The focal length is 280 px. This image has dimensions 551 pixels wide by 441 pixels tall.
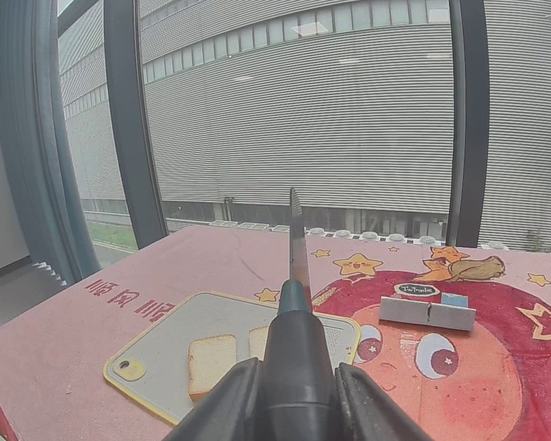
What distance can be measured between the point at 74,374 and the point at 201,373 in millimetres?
171

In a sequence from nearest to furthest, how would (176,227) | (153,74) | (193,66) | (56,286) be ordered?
1. (193,66)
2. (153,74)
3. (176,227)
4. (56,286)

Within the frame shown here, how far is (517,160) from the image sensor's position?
2.098 ft

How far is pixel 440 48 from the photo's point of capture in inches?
26.56

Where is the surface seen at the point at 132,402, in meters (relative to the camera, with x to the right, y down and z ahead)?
(-0.147, 0.181, 0.230)

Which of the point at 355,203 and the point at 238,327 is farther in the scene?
the point at 355,203

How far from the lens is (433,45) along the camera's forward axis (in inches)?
26.78

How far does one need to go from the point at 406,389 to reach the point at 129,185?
1.426 m

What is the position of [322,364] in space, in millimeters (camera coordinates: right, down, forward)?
(13, 43, 75)

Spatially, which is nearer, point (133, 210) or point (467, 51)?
point (467, 51)

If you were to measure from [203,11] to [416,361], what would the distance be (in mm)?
1359

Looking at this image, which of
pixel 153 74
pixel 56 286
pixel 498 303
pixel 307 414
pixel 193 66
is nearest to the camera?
pixel 307 414

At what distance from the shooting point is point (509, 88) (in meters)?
0.586

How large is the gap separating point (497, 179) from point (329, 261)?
649 mm

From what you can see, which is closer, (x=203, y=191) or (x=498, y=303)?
(x=498, y=303)

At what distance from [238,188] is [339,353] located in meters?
1.008

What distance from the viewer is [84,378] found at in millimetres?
258

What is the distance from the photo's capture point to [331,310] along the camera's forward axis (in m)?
0.350

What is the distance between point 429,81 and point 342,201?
51.3 cm

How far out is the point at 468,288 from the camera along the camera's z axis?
34.2cm

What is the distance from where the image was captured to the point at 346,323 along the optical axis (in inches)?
12.37

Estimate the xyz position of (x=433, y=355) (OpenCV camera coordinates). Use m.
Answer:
(0.164, 0.144, 0.244)

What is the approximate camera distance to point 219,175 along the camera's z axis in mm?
1229
